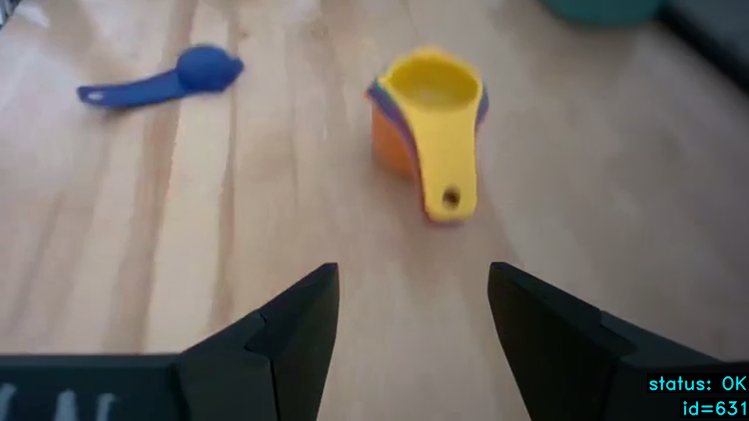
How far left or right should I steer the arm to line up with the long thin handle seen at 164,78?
7.8 inches to the left
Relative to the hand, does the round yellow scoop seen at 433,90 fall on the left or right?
right
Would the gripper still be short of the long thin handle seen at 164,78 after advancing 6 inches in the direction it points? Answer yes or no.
yes
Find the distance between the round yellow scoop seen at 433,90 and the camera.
10.5 inches
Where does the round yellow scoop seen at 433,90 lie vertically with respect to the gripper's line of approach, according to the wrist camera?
1.7 inches up
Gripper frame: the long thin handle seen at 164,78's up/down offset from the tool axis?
2.0 inches up
